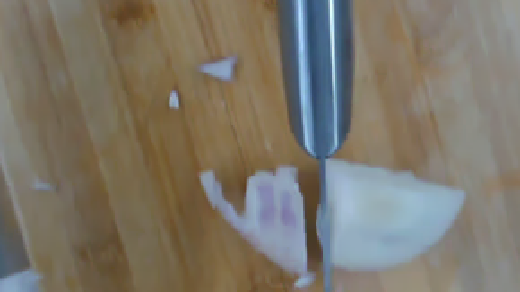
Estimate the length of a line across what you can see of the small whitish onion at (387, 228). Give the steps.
Real size ≈ 4.2 cm
Opposite edges: (380, 269), (397, 172)
Size in pixels = √((397 − 380)² + (269 − 172)²) = 98 px
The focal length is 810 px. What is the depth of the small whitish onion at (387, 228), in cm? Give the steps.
Depth = focal length × real size ÷ size in pixels = 810 × 4.2 ÷ 98 = 34.7 cm
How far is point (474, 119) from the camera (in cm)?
34.7
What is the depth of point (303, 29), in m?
0.158
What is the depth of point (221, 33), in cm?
33.9
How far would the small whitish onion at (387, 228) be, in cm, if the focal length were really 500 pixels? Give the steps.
Depth = focal length × real size ÷ size in pixels = 500 × 4.2 ÷ 98 = 21.4 cm
